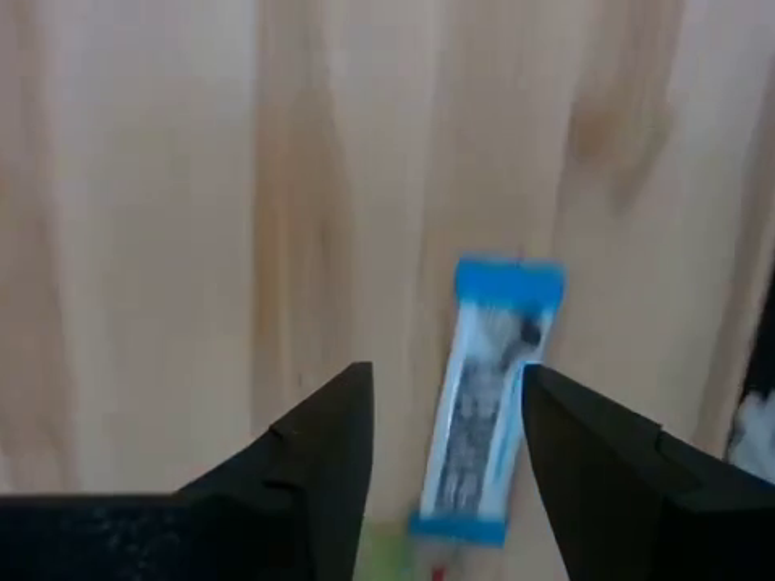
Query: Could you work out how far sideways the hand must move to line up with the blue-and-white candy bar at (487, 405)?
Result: From here, 1.6 centimeters right.
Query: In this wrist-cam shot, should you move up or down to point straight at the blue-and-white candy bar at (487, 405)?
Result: Down, in the camera frame.
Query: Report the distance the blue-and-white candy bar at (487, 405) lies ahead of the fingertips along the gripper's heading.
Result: Looks like 4.5 centimeters.
